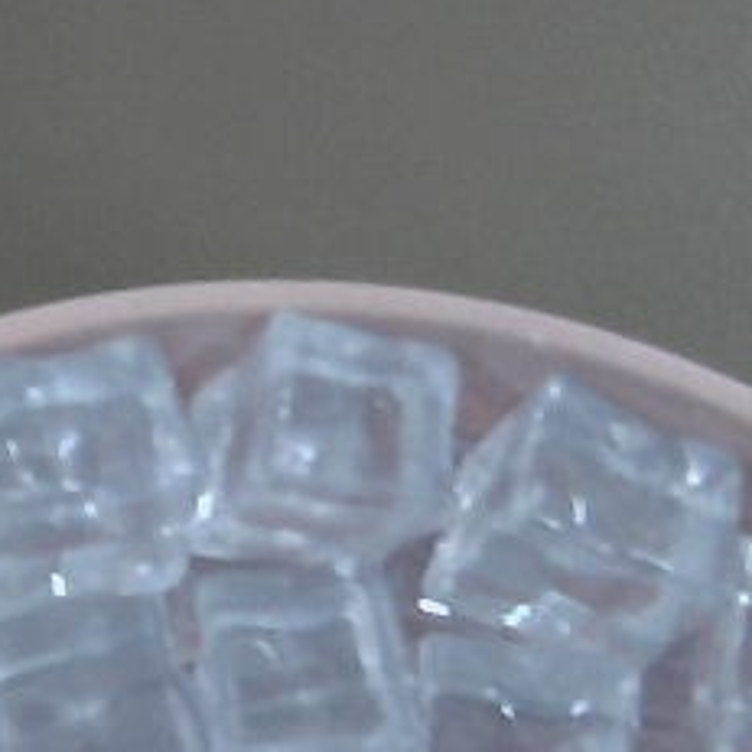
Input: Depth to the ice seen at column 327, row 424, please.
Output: approximately 15.7 cm
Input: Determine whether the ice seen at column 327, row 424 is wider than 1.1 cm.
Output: yes
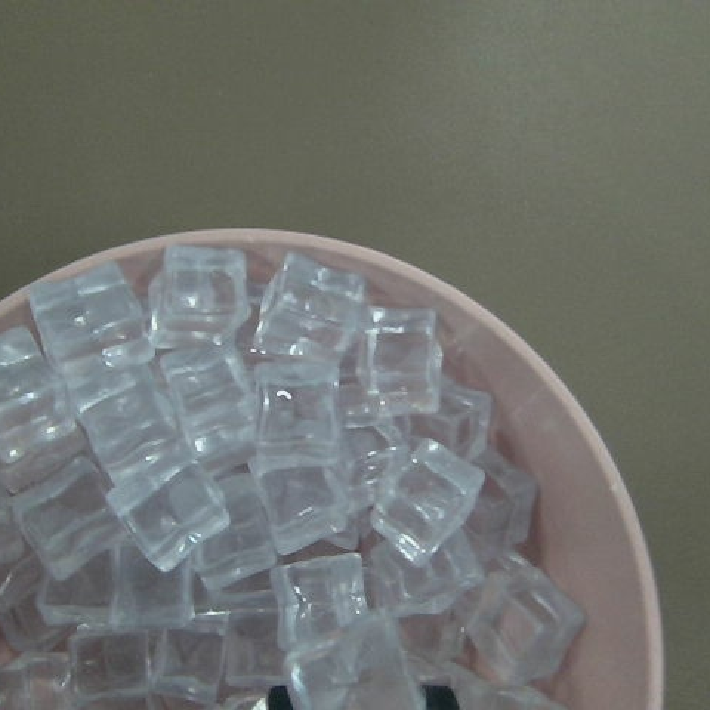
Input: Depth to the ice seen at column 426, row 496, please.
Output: approximately 20.3 cm
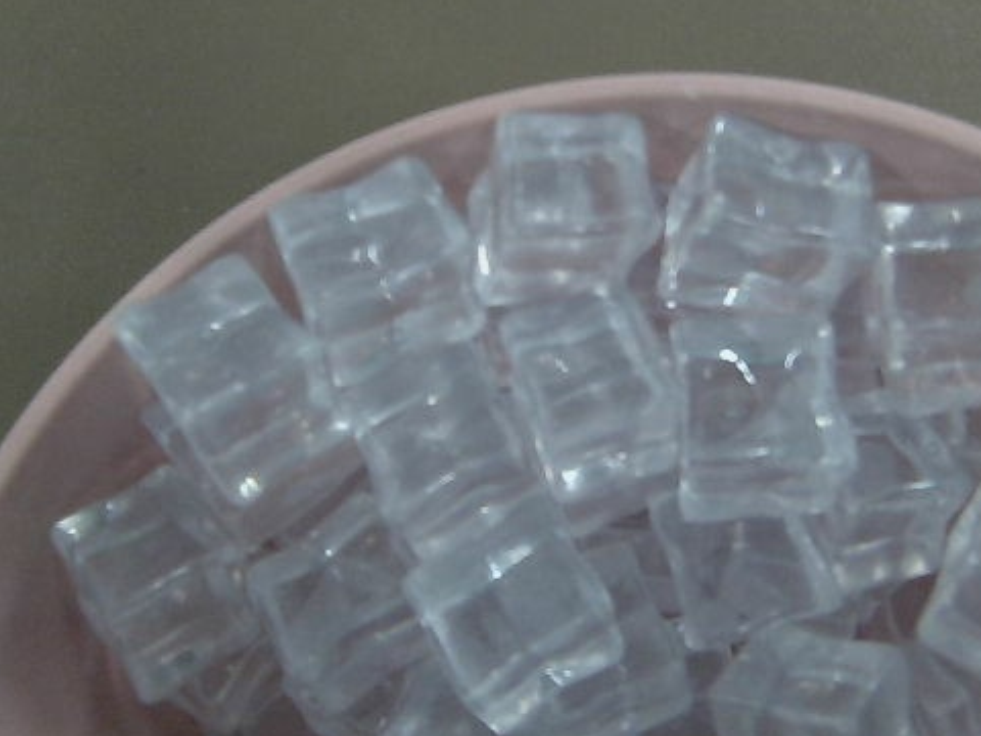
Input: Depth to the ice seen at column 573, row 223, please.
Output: approximately 13.6 cm
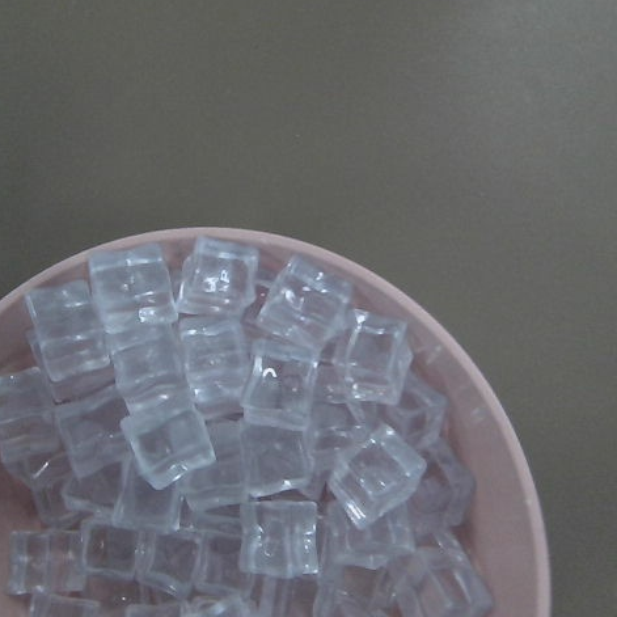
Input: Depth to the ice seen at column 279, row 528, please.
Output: approximately 21.3 cm
